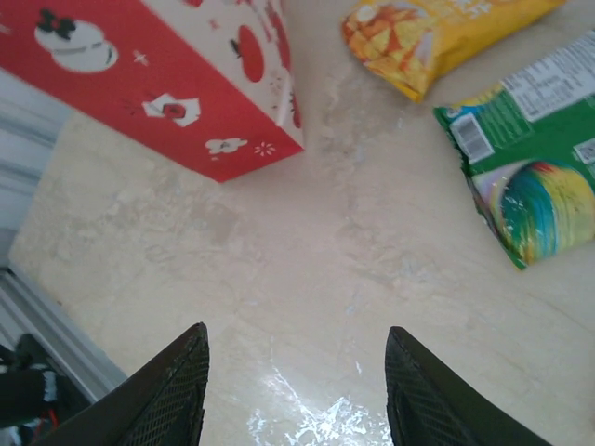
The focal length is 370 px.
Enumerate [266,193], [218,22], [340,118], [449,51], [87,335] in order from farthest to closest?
[87,335], [266,193], [340,118], [449,51], [218,22]

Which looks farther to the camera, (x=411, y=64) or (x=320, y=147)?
(x=320, y=147)

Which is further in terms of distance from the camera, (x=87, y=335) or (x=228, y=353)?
(x=87, y=335)

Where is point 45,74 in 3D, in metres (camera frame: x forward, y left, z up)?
(0.224, 0.154, 0.090)

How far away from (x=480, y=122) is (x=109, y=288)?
440 millimetres

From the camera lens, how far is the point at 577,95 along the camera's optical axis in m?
0.225

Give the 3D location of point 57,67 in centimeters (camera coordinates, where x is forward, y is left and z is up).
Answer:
(21.9, 14.4, 9.3)

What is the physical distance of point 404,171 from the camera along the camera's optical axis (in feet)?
0.981

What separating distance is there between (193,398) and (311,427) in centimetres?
24.1

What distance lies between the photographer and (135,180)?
476mm

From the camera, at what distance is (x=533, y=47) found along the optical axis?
0.271 m

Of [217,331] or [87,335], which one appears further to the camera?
[87,335]

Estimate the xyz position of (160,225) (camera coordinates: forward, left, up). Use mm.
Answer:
(433, 160, -5)

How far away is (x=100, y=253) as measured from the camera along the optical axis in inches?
18.87

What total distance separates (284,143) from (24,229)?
1.697 feet

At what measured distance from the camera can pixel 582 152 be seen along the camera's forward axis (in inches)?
8.51

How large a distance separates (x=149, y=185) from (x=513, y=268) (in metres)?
0.402

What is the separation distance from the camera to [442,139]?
11.39 inches

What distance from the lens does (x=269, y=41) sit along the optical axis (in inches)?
11.69

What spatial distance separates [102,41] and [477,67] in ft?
0.876

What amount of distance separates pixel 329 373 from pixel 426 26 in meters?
0.287

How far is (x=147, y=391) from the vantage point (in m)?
0.064

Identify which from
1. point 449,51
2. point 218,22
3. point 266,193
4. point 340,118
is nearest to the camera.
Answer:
point 218,22
